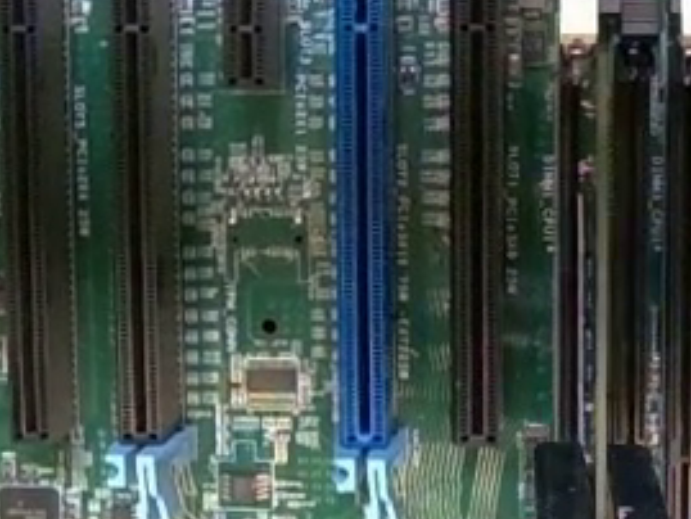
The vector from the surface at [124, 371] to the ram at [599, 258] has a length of 3.5 in.
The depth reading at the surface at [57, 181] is 7.8 in.
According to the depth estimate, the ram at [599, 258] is 7.0 in from the camera.
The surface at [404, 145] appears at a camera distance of 7.5 in.
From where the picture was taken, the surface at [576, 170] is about 7.2 in away.
